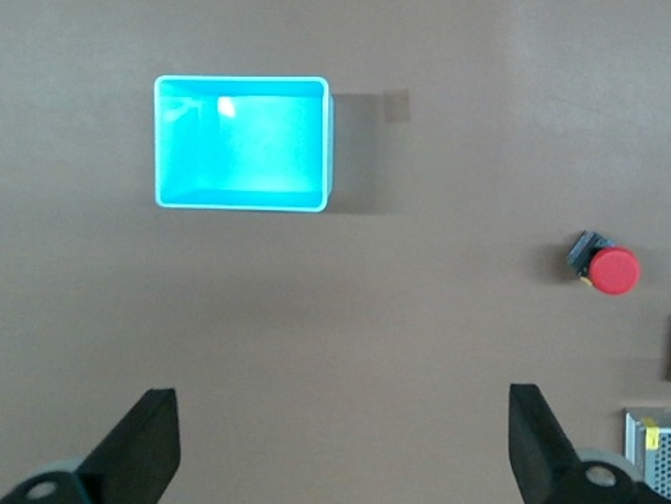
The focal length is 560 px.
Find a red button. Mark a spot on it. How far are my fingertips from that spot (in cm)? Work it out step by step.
Where the fingertips would meet: at (346, 399), depth: about 16.4 cm
Red button: at (613, 267), depth: about 44.7 cm
Forward = object depth - fingertip depth = 44.7 - 16.4 = 28.3 cm
Right of the fingertips: about 19.6 cm
Down from the fingertips: about 0.2 cm
Straight-line distance = sqrt(forward^2 + right^2 + down^2) = sqrt(28.3^2 + 19.6^2 + 0.2^2) = 34.4 cm
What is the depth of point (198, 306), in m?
0.545
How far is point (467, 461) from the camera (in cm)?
54.1
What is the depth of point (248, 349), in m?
0.546
